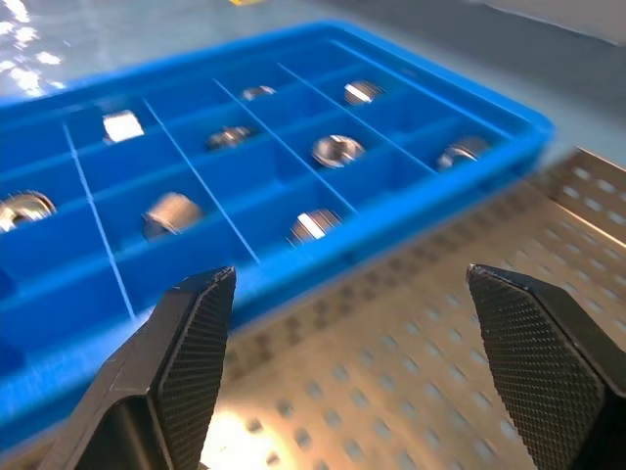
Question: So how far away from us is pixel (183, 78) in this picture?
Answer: Roughly 0.288 m

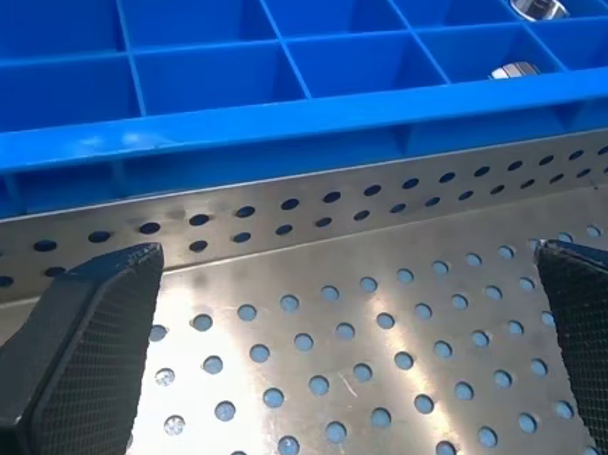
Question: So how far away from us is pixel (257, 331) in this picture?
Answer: Roughly 0.195 m

